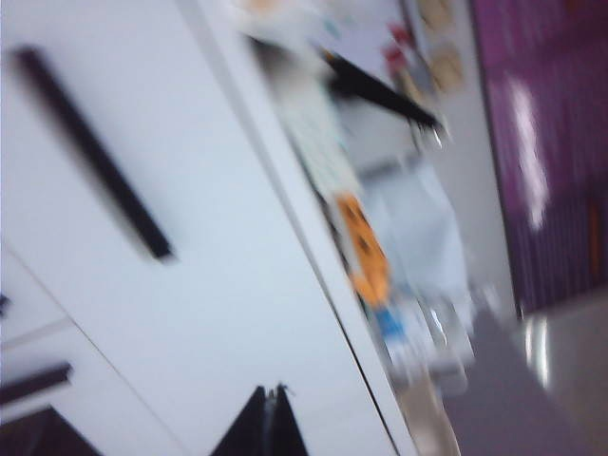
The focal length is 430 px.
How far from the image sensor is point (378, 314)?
1.765 feet

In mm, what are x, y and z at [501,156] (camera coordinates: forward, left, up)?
(1063, -463, 179)

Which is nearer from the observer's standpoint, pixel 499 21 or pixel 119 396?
pixel 119 396

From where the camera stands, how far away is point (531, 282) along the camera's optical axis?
126.9 centimetres

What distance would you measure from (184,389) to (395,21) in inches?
25.02

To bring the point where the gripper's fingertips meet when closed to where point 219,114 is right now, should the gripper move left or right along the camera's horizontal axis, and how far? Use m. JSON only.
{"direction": "left", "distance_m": 0.050}

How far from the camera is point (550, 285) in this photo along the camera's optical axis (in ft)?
4.214

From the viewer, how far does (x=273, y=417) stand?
0.085m

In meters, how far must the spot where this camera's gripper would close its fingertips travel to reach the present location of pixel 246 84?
0.217

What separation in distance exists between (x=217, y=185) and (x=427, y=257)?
0.478 m

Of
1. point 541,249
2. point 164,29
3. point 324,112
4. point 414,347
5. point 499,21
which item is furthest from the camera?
point 541,249

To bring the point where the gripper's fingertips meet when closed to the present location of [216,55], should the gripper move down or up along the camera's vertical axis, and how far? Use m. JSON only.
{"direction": "up", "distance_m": 0.142}

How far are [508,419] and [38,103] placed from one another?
1020mm

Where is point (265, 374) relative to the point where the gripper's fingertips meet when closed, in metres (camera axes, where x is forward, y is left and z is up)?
(0.295, 0.033, -0.093)

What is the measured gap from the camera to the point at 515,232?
117.8 cm

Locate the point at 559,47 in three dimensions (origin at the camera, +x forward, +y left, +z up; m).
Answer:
(0.950, -0.542, 0.398)

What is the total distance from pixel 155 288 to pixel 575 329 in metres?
1.447

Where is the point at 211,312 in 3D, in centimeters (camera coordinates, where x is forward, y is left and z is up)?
(34.9, 8.1, -6.7)

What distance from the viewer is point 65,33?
244 millimetres

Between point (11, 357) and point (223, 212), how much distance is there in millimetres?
212

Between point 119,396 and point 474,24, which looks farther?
point 474,24

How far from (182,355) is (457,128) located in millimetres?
864

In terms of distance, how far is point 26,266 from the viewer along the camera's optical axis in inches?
12.12

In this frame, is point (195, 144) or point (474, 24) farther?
point (474, 24)

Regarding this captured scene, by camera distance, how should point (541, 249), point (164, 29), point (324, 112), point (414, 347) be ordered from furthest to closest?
point (541, 249) → point (414, 347) → point (324, 112) → point (164, 29)

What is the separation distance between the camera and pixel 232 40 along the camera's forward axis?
256mm

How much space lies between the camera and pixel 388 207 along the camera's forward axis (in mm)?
688
